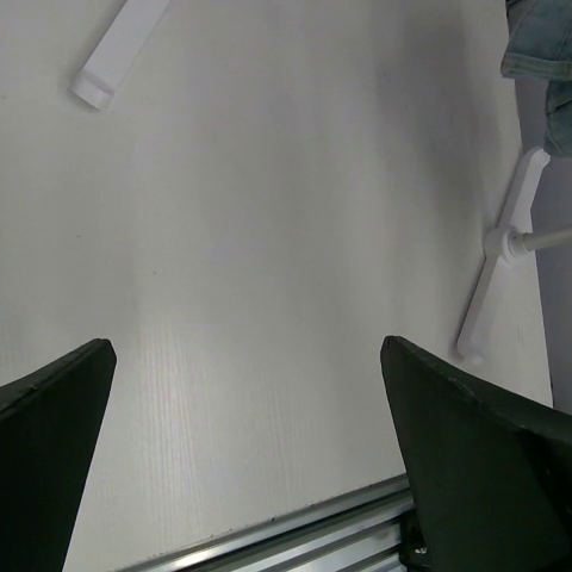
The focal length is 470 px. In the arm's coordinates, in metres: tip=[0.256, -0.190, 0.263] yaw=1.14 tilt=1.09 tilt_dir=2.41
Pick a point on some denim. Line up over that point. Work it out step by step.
Denim: pixel (566, 42)
Spot straight below the gripper: (90, 343)
Error right in the picture ~ 0.334 m
Error up in the picture ~ 0.244 m
Picture right, in the arm's axes = (cos(yaw), sin(yaw)) = (cos(1.14), sin(1.14)) = (0.418, 0.909)
Picture up, in the arm's axes = (-sin(yaw), cos(yaw)) = (-0.909, 0.418)
Move = error right * picture right + error up * picture up = 0.334 * (0.418, 0.909) + 0.244 * (-0.909, 0.418) = (-0.082, 0.406) m
Target = tip + move = (0.256, -0.190) + (-0.082, 0.406) = (0.174, 0.216) m
Distance to move = sqrt((-0.082)**2 + 0.406**2) = 0.414 m
Lined up before the move (within 0.02 m)? 0.414 >= 0.02, so no
